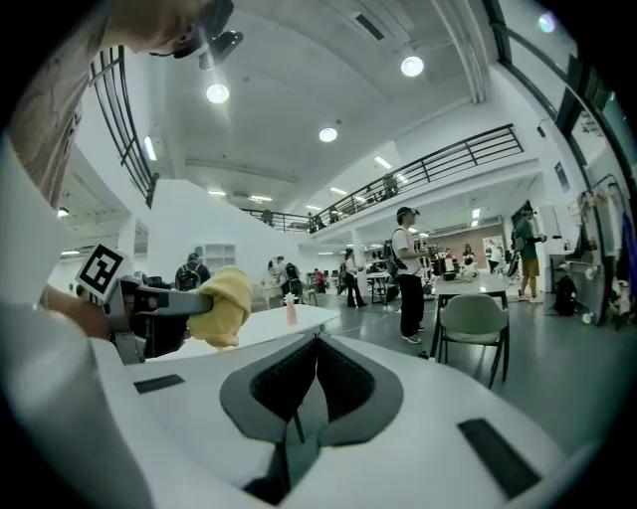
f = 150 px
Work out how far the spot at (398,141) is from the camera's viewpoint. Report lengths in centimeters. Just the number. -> 386
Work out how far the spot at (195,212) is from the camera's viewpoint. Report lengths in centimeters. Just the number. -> 300
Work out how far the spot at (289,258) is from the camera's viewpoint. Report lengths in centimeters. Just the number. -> 475
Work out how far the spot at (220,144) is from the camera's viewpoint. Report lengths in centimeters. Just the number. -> 419
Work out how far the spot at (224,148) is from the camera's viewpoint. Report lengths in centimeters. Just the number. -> 443
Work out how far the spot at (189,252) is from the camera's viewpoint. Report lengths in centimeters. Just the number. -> 283
